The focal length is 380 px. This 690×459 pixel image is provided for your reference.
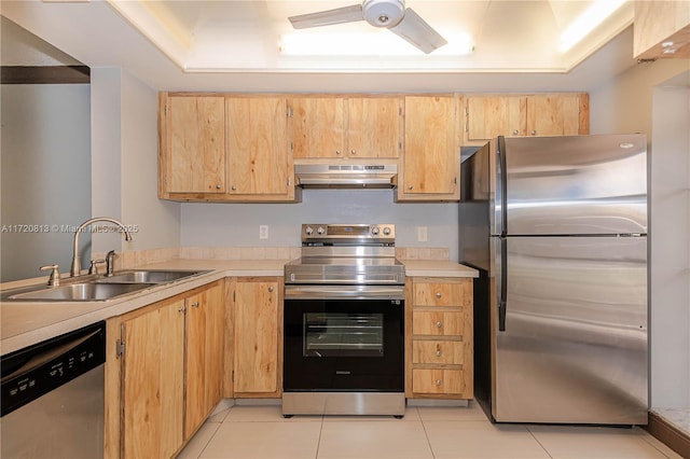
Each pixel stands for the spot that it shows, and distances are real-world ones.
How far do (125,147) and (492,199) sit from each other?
2261mm

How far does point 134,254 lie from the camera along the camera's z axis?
243 cm

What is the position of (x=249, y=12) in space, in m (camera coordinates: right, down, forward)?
(-0.57, -1.30, 2.24)

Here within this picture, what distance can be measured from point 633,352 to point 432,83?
80.7 inches

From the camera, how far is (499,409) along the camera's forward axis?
218 cm

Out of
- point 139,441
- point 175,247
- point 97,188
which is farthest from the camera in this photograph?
point 175,247

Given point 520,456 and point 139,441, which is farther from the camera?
point 520,456

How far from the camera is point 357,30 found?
2398mm

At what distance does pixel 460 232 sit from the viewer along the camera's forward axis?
295 cm

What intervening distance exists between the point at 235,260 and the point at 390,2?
2.19m

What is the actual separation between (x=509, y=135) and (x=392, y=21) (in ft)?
4.73

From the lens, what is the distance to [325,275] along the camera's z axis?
239cm

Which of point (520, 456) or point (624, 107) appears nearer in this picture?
point (520, 456)

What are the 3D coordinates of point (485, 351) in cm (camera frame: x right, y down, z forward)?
(86, 75, 230)

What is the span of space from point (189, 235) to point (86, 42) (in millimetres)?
1515

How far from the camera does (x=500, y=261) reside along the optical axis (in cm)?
216

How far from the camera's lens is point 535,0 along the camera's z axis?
86.1 inches

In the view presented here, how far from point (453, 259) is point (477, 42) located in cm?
157

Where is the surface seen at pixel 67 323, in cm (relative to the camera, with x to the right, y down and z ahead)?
(-82, 28, 111)

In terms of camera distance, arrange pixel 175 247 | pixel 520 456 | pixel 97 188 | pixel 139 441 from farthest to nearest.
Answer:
1. pixel 175 247
2. pixel 97 188
3. pixel 520 456
4. pixel 139 441

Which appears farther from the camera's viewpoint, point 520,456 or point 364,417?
point 364,417

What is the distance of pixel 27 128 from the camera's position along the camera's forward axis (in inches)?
88.1

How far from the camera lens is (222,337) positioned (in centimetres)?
241
